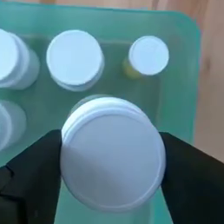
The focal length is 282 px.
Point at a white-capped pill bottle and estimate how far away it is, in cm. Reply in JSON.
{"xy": [112, 152], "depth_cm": 9.3}
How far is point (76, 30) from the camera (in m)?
0.181
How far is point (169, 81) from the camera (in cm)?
25.2
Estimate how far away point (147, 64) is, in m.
0.189
